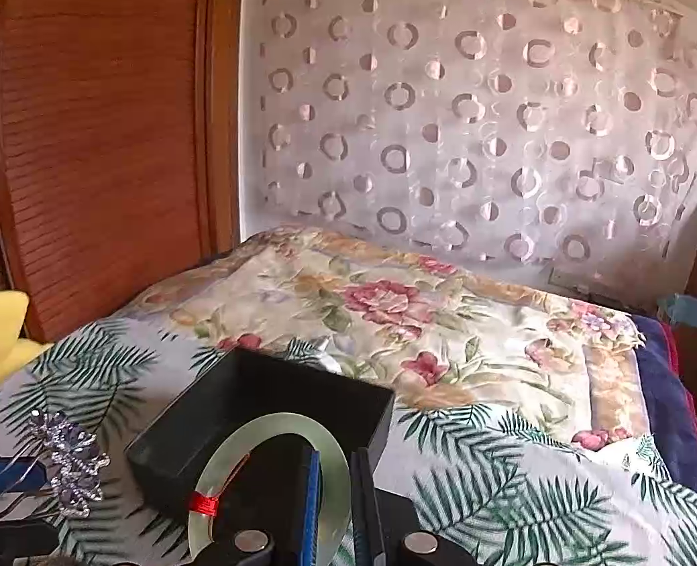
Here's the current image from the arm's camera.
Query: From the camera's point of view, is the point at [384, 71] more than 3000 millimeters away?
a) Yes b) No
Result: b
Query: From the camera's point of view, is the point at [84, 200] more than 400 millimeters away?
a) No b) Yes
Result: b
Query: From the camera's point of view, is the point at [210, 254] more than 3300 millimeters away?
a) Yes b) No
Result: b
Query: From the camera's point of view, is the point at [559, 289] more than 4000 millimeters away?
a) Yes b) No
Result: b
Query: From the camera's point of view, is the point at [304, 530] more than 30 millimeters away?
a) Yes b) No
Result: a
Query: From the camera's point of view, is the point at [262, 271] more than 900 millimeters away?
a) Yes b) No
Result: a
